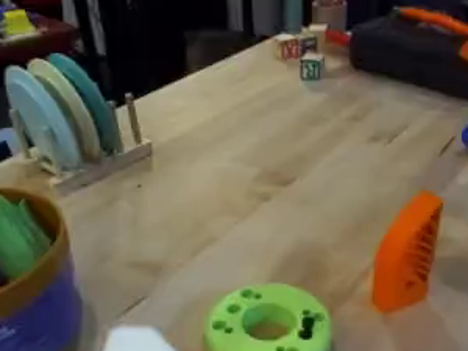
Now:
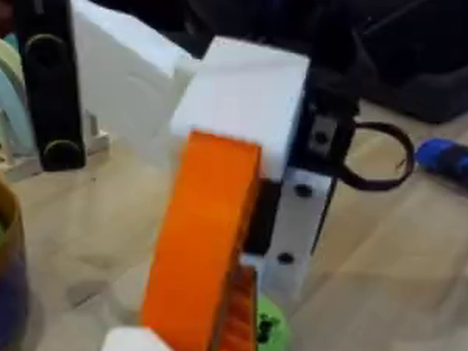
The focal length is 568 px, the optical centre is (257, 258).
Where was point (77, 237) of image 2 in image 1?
[125, 245]
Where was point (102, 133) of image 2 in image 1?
[145, 141]
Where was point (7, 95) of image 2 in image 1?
[52, 113]
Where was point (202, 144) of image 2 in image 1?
moved
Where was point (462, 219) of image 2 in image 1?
out of view
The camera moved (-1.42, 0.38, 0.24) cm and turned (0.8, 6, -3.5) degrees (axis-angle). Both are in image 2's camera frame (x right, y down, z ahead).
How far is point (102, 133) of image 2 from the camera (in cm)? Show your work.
Same point in image 1: (145, 141)
Lens distortion: small
Corrected for the turn = (145, 141) rotated by (-0.8, -6, 3.5) degrees = (90, 138)
Disparity in x = 90 - 102 = -12 px
Pixels from centre = 90 - 257 = -167 px
Depth = (focal length * move right - pixels from centre * move ahead) / disparity = (568 * (-1.42) - (-167) * 0.24) / (-12) = (-806.56 - (-40.08)) / (-12) = -766.48 / (-12) = 63.9 cm
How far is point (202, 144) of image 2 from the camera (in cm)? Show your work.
Same point in image 1: it moved, so can't triangulate
Depth ≈ 13.2 cm
